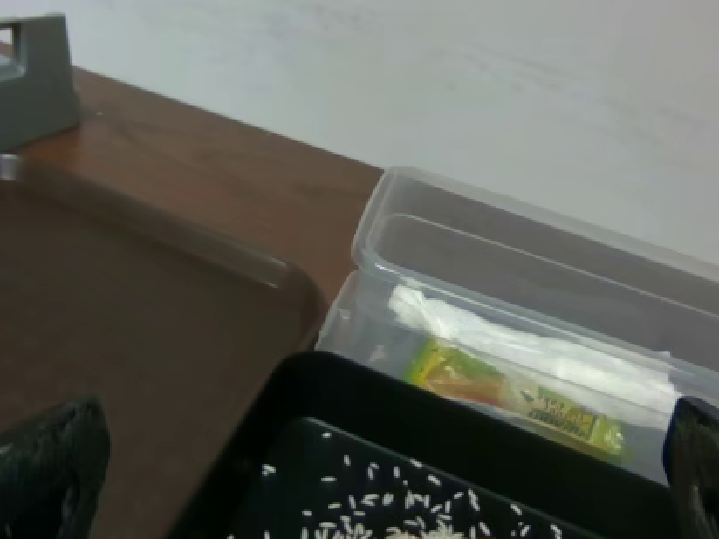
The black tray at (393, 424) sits 216 mm from the gripper's fingertips.
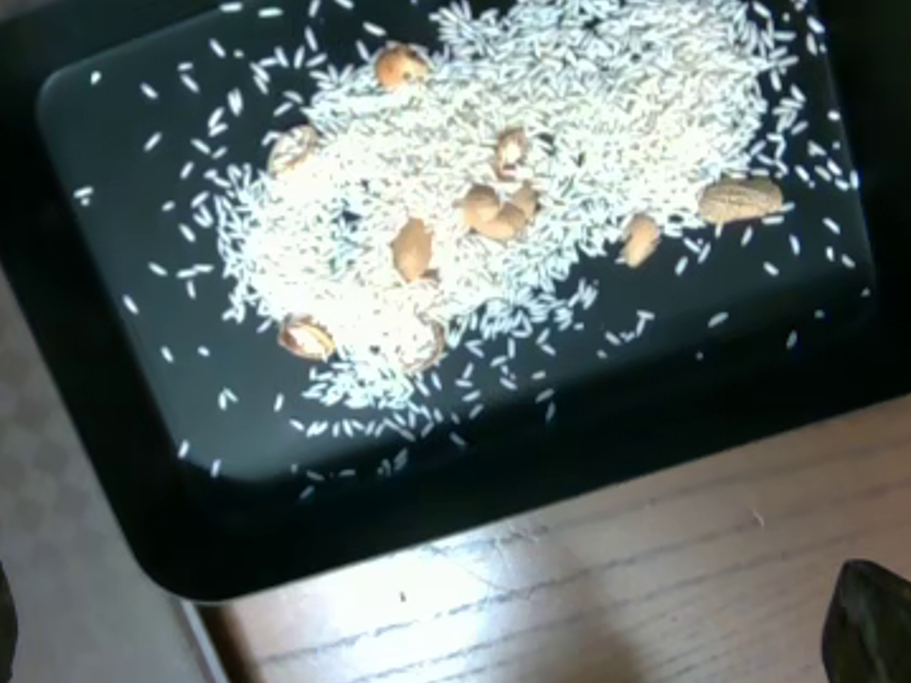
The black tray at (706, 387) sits 217 mm from the gripper's fingertips.
